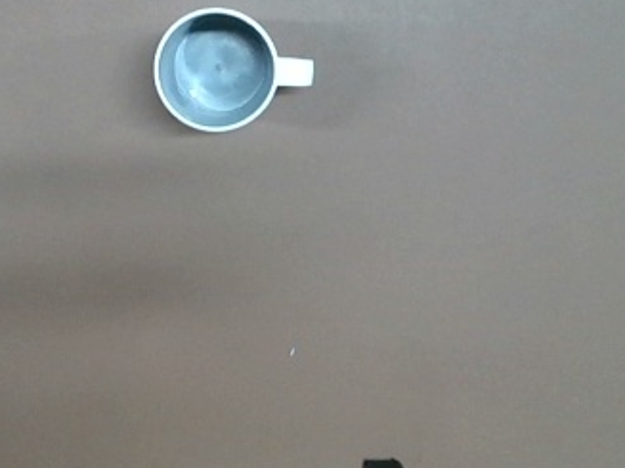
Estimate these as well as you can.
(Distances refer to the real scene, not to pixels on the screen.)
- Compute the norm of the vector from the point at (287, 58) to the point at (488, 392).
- Looks like 329mm.
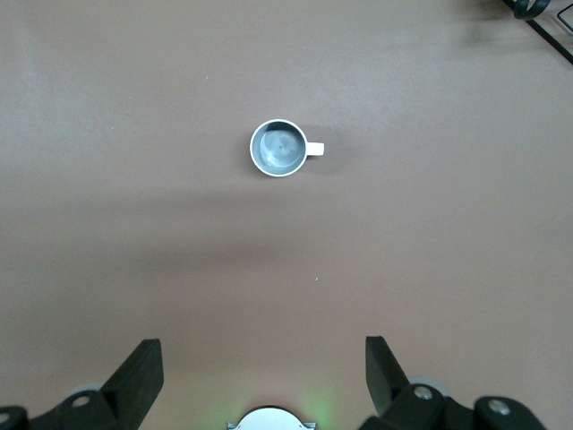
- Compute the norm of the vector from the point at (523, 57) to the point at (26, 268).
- Looks like 944mm.
